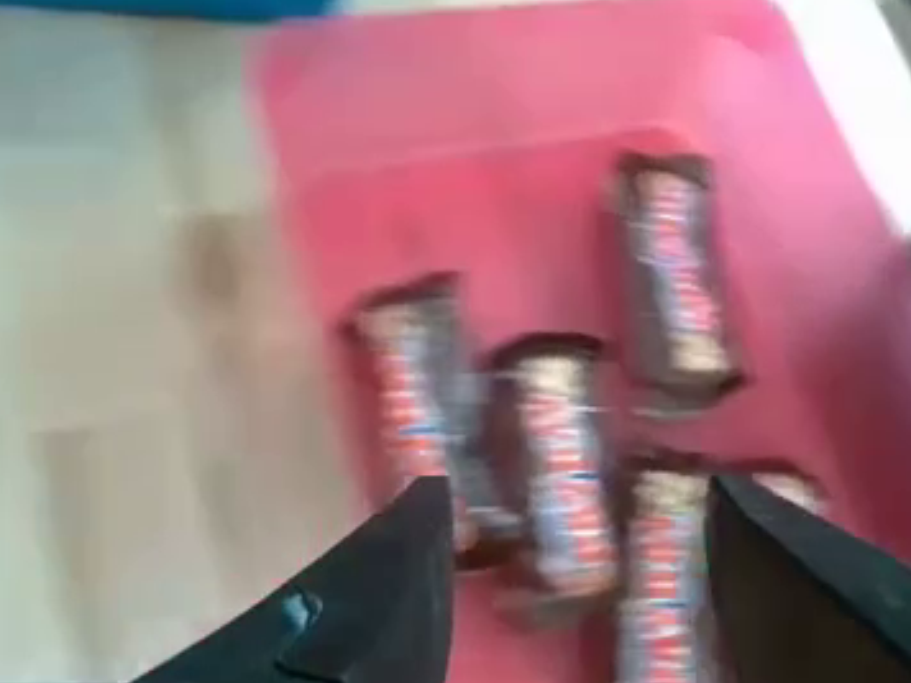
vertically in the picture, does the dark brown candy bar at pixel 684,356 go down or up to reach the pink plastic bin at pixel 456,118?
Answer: up
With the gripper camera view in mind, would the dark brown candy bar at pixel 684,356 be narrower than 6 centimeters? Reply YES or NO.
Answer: YES
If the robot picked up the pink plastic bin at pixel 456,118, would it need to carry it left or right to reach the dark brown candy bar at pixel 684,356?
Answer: right
